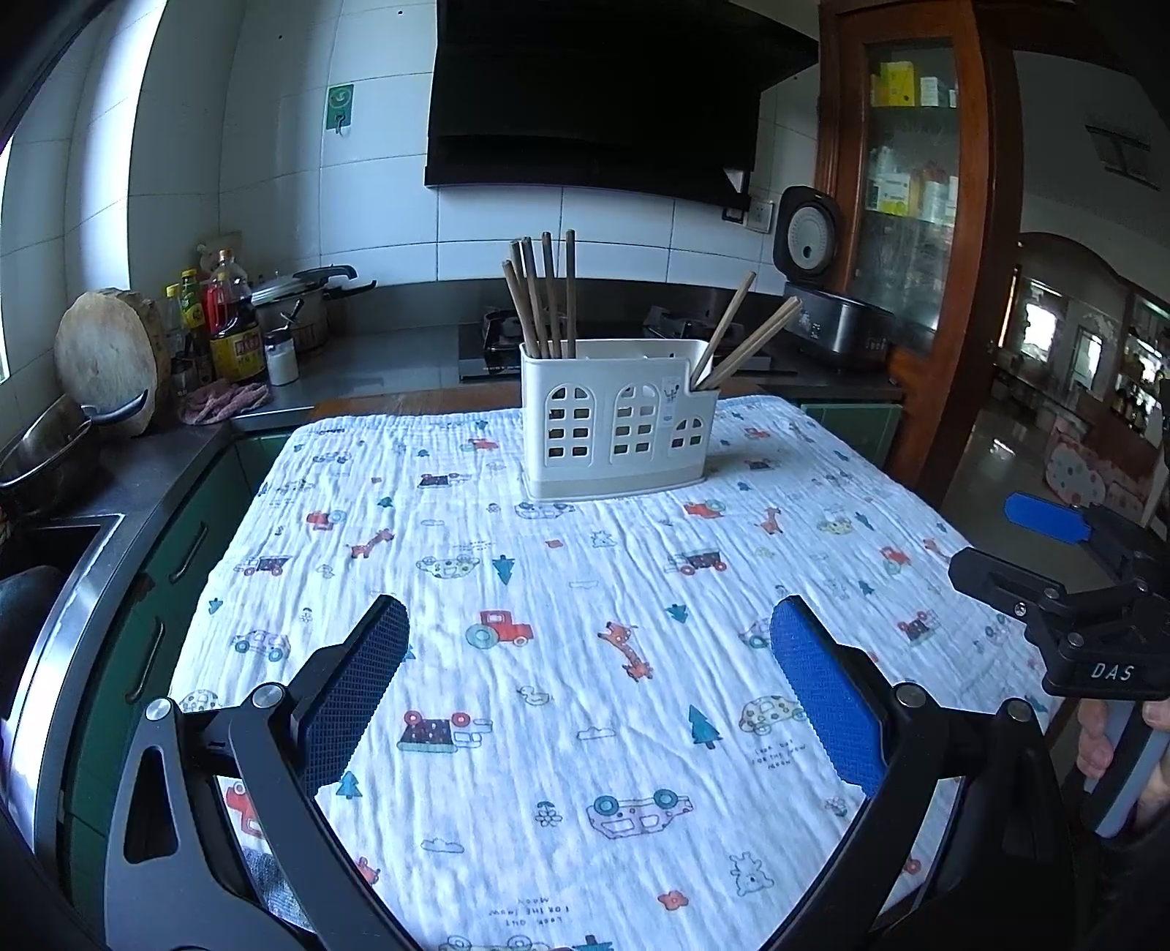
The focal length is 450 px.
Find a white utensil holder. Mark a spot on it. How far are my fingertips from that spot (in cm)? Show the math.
Where the fingertips would meet: at (589, 590), depth: about 13.1 cm
White utensil holder: at (615, 421), depth: about 40.9 cm
Ahead = object depth - fingertip depth = 40.9 - 13.1 = 27.8 cm
Right of the fingertips: about 2.3 cm
Down from the fingertips: about -8.2 cm
Total distance = sqrt(ahead^2 + right^2 + down^2) = sqrt(27.8^2 + 2.3^2 + (-8.2)^2) = 29.1 cm
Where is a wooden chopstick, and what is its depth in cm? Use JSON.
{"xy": [790, 309], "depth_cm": 37.9}
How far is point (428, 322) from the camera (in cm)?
110.0
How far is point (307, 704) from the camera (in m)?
0.06
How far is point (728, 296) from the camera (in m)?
1.30
